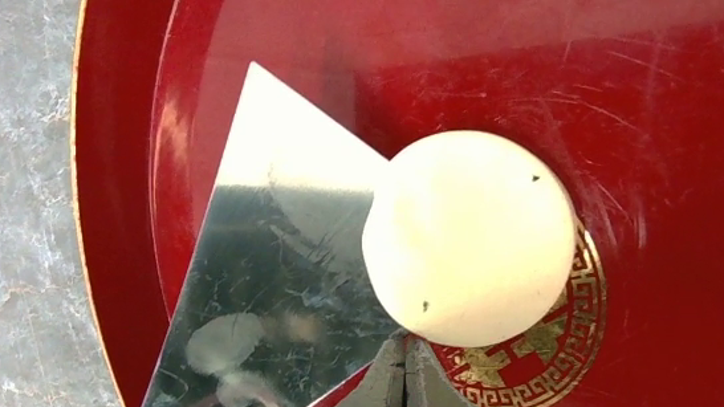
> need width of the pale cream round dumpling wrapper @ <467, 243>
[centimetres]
Best guess: 5.1 cm.
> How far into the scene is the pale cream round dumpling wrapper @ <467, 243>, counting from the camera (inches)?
The depth is 5.4 in.
